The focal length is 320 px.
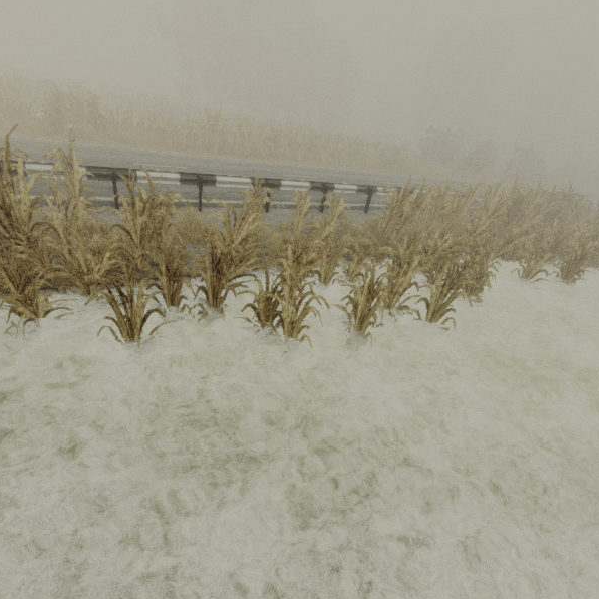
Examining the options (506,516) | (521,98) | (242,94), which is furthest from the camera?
(521,98)

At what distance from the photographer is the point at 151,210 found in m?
4.99

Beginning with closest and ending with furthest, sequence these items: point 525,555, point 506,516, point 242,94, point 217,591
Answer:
point 217,591, point 525,555, point 506,516, point 242,94

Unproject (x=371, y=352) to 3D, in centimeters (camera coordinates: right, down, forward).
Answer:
(136, 101, 605)

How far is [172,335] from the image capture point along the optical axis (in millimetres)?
5483

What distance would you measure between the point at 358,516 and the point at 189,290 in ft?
14.9

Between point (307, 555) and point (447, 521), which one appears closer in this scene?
point (307, 555)

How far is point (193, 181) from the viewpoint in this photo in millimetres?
8538

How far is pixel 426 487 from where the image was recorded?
3.93 metres

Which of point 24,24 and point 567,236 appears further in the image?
point 24,24

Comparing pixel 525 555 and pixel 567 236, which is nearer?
pixel 525 555

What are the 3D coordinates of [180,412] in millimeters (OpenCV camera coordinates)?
(-1581, 1500, 4217)

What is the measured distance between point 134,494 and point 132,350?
191 cm

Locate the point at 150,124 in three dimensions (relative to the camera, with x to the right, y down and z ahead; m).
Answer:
(-7.77, -9.03, 16.73)

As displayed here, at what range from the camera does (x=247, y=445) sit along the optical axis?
3977 millimetres

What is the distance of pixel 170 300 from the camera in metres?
5.18

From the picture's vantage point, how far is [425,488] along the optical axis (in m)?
3.91

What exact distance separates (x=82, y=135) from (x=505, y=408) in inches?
728
